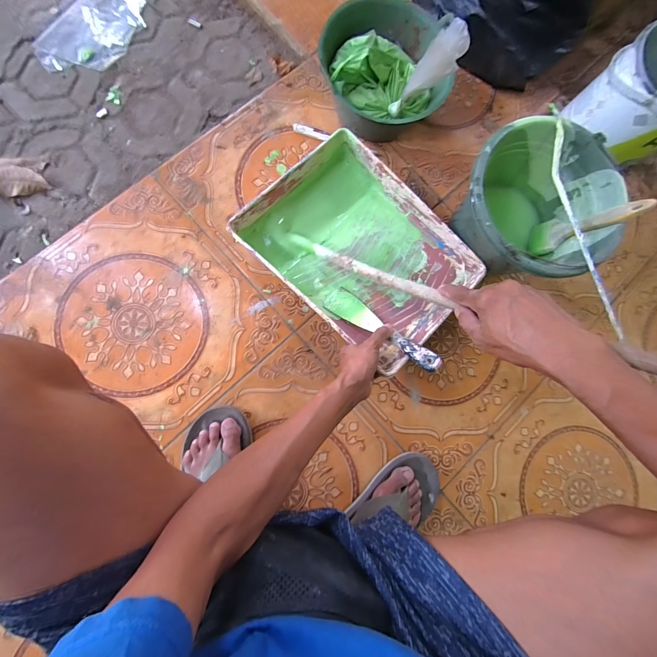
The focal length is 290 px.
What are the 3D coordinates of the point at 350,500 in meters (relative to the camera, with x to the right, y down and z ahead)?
(0.040, 0.312, 0.524)

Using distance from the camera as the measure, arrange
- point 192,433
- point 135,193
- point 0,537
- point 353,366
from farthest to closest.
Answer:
1. point 135,193
2. point 192,433
3. point 353,366
4. point 0,537

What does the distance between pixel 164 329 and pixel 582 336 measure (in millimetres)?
577

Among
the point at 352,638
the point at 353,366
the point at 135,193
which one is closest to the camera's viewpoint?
the point at 352,638

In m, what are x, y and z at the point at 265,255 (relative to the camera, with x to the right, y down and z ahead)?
(-0.113, -0.130, 0.517)

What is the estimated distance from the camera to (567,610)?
217mm

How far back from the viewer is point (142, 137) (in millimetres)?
577

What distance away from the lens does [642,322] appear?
0.62 meters

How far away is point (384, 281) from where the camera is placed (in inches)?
16.09

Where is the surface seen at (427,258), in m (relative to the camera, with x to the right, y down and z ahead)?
(0.180, -0.127, 0.528)

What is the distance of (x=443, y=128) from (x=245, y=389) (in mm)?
675

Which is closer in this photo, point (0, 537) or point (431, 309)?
point (0, 537)

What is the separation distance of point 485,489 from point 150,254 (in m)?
0.77

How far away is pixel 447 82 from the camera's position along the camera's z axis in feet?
1.67

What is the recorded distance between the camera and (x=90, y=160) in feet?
1.84

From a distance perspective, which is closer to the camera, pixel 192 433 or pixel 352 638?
pixel 352 638

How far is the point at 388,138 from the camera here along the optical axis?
59.2 cm

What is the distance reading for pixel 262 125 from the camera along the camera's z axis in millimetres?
576

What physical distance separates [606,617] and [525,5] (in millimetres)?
871

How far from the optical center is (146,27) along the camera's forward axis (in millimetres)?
603

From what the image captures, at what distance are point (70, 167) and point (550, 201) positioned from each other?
2.977 feet

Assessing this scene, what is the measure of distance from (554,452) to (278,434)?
1.896ft

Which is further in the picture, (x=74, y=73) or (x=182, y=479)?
(x=74, y=73)
